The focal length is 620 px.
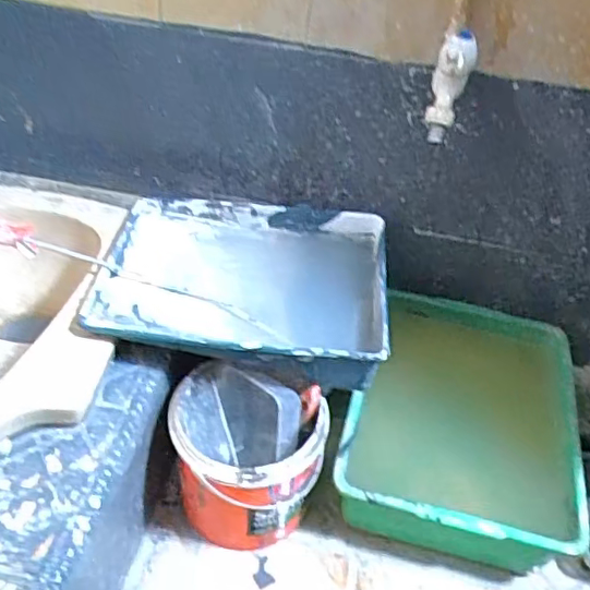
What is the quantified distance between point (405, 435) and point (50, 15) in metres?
0.787

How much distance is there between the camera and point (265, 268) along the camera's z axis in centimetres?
88.0

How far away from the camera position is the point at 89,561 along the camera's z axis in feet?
2.083

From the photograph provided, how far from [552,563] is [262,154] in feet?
2.304

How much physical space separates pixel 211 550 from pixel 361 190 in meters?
0.552

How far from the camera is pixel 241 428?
843 millimetres

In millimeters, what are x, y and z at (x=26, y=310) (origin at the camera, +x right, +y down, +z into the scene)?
(-425, 24, 991)

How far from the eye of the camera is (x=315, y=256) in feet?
2.994

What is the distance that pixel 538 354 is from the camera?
3.177ft

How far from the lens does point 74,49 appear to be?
890 millimetres

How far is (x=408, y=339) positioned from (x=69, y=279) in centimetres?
54.2

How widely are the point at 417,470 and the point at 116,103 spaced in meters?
0.710

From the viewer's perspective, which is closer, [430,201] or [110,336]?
[110,336]

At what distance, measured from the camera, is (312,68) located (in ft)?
2.733

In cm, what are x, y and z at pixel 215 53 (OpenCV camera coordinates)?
(-10.9, -33.1, 84.7)

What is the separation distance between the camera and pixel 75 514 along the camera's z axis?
629 mm

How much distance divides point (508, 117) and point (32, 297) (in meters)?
0.758

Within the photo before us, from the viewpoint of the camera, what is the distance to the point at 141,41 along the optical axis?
859mm

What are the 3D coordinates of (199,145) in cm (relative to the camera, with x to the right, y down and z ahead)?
(-14.9, -23.2, 96.1)

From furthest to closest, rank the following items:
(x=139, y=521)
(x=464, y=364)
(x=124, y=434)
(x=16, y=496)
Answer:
(x=464, y=364) → (x=139, y=521) → (x=124, y=434) → (x=16, y=496)

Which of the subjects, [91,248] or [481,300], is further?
[481,300]

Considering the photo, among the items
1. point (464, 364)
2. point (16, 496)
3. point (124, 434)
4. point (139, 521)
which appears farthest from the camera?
point (464, 364)

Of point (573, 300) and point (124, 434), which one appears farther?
point (573, 300)
